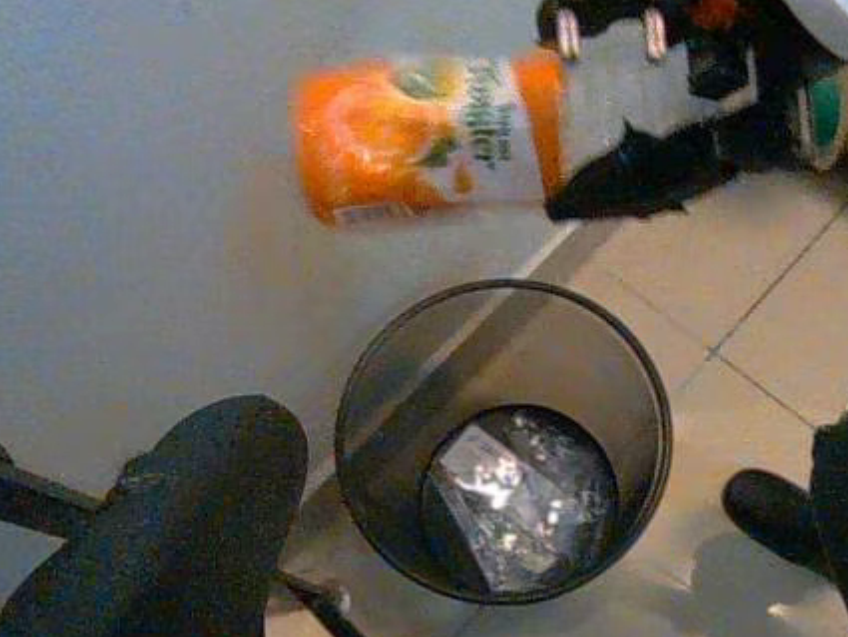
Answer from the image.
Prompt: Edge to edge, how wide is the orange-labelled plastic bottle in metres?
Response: 0.050

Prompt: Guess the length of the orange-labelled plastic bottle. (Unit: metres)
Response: 0.091

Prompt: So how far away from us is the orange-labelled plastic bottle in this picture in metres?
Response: 0.259

